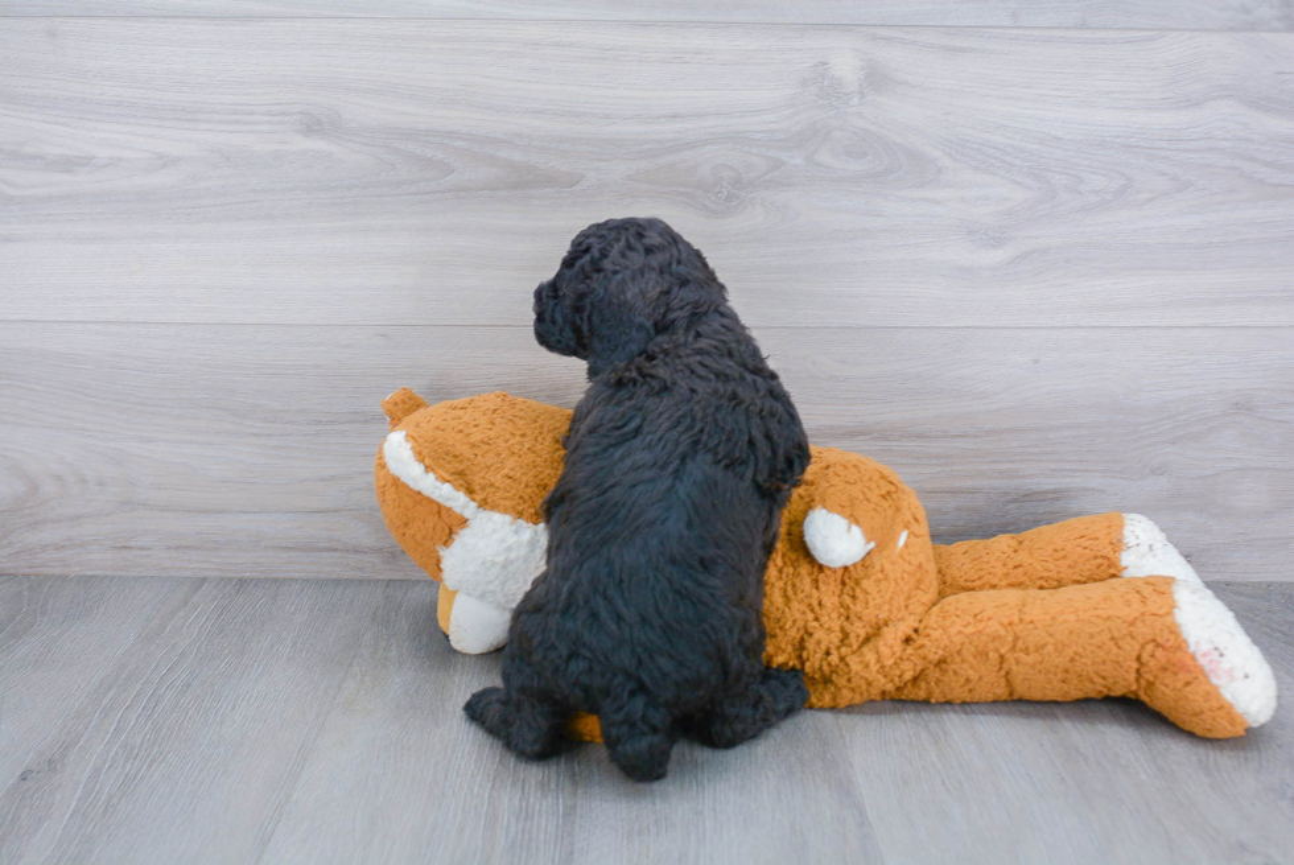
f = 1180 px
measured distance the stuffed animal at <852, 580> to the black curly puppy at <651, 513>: 15.8 centimetres
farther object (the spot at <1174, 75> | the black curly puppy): The spot at <1174, 75>
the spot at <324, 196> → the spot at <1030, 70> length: 49.0 centimetres
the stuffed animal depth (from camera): 72.4 centimetres
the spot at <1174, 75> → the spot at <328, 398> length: 62.7 centimetres
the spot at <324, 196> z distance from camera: 81.7 centimetres
